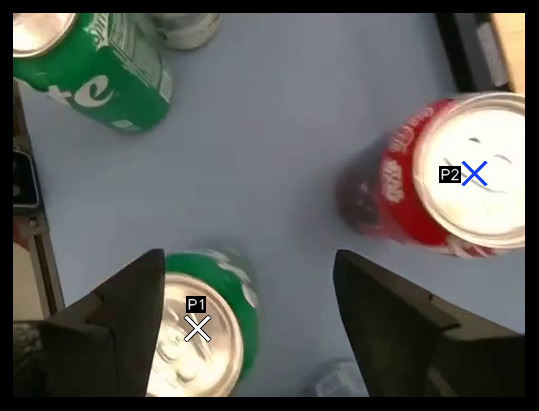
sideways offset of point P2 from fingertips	7 cm to the right
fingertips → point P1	4 cm
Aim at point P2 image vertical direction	up
